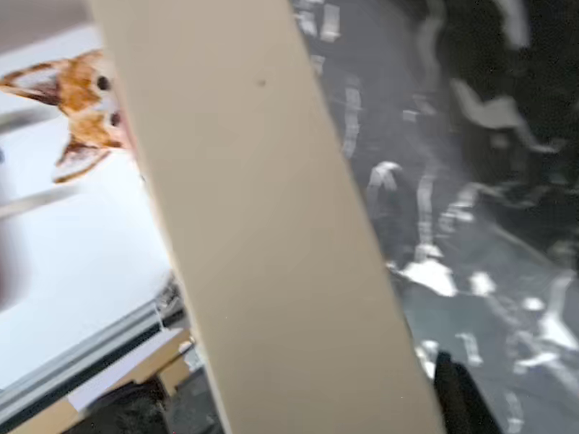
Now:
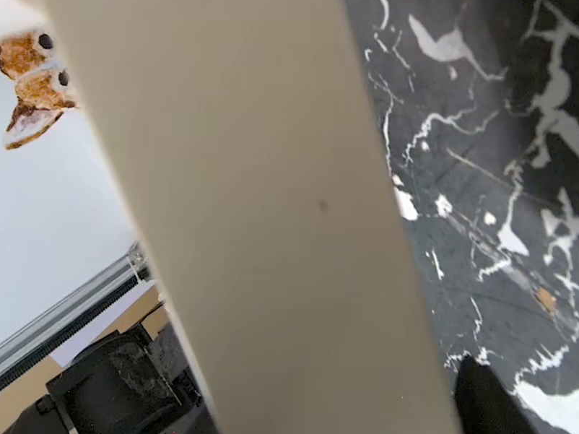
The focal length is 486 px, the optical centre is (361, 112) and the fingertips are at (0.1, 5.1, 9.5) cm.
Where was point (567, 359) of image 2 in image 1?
out of view
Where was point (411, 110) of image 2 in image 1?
[453, 176]
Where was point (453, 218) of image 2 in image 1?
[493, 299]
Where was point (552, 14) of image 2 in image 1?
out of view
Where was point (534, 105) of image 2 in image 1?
out of view
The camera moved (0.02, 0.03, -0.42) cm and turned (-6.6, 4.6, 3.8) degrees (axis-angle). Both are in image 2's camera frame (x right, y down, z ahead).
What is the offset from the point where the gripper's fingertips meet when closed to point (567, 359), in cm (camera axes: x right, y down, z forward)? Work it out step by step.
Match in image 1: out of view, so can't triangulate
Estimated depth ≈ 12.8 cm
Right of the camera ≈ 5.5 cm
Down from the camera ≈ 6.1 cm
Offset = (right, down, depth) − fingertips = (5.5, 6.1, 12.8) − (0.1, 5.1, 9.5) = (5.4, 1.0, 3.3) cm
Would closing now pinch that exact spot? no
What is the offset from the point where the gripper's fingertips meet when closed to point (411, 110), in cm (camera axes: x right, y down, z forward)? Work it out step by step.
Match in image 1: (453, 176)
Lens distortion: small
Without the rotation = (453, 176) rotated by (6.6, -4.6, -3.8) degrees = (415, 114)
Parallax in x = 415 − 411 = 4 px, too small to triangulate
Estimated depth ≈ 12.5 cm
Right of the camera = (x − centre x) × depth ÷ focal length = (411 − 361) × 12.5 ÷ 486 = 1.3 cm
Down from the camera = (y − centre y) × depth ÷ focal length = (110 − 112) × 12.5 ÷ 486 = -0.1 cm
Offset = (right, down, depth) − fingertips = (1.3, -0.1, 12.5) − (0.1, 5.1, 9.5) = (1.2, -5.2, 3.0) cm
Would closing now pinch that exact spot? no
